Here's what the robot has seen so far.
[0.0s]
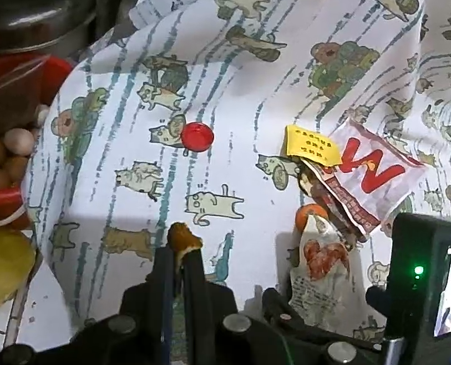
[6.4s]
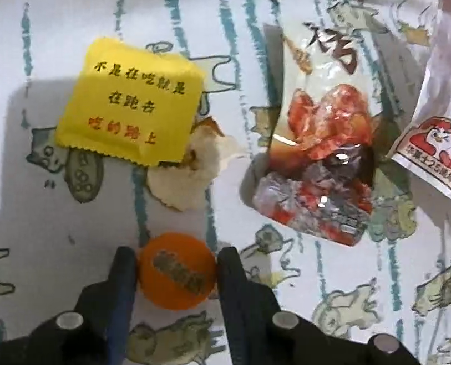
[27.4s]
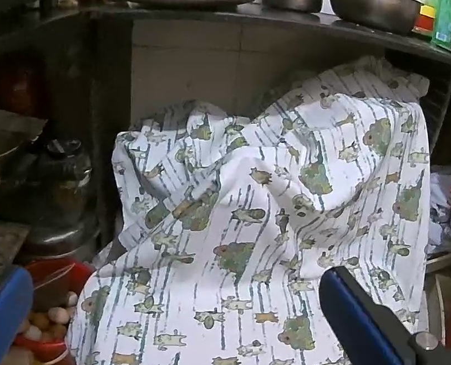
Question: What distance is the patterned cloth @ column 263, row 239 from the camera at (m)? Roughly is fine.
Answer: The patterned cloth @ column 263, row 239 sits about 0.57 m away.

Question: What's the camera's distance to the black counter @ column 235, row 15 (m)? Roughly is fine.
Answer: Around 0.49 m.

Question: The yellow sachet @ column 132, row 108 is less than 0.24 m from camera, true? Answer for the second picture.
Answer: yes

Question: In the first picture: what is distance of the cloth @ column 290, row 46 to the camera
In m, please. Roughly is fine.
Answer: Its depth is about 0.28 m.

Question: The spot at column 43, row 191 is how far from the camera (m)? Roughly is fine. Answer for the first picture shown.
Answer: Roughly 0.29 m from the viewpoint.

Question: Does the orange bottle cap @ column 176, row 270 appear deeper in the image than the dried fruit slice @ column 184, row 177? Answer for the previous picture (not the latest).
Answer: no

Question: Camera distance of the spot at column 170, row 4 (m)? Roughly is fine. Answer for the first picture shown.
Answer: Somewhere near 0.33 m.

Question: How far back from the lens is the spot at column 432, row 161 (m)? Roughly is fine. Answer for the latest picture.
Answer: About 0.86 m.

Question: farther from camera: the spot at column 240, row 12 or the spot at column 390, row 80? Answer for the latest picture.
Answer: The spot at column 390, row 80 is the farther one.

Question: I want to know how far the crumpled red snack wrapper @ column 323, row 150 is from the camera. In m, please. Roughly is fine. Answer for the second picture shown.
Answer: 0.16 m.

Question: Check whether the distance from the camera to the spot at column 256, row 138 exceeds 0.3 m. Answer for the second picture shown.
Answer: no

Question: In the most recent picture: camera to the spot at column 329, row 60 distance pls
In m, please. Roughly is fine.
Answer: 0.89 m from the camera.

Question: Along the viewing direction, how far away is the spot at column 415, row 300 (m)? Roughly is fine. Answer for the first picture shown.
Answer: Estimated at 0.13 m.

